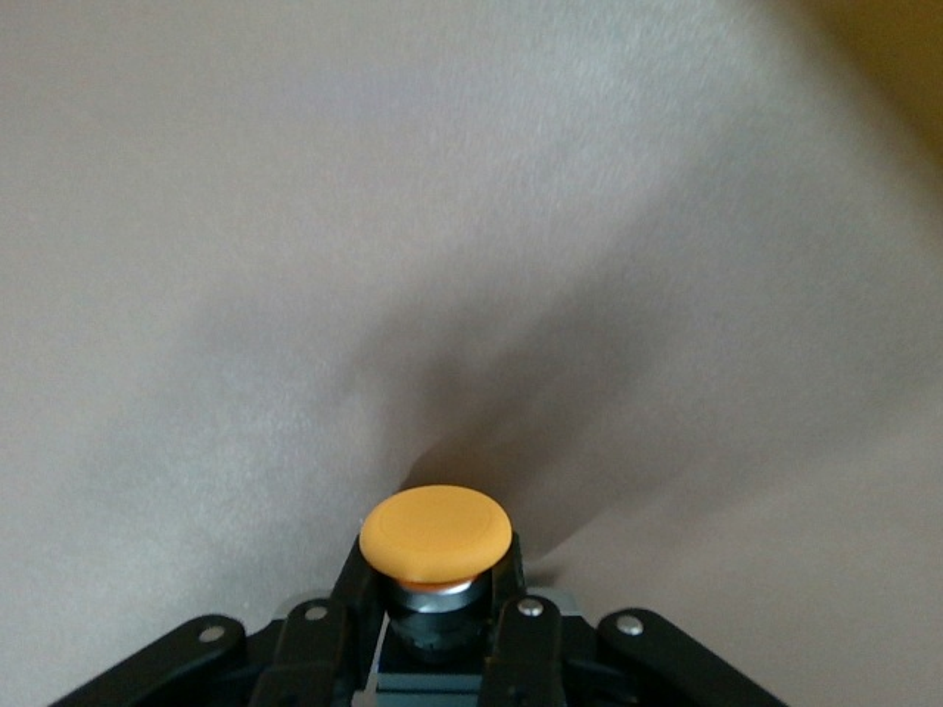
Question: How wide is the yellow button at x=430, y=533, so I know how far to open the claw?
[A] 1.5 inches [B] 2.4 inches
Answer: [A]

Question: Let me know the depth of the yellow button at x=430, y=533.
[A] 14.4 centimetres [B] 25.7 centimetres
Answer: [A]

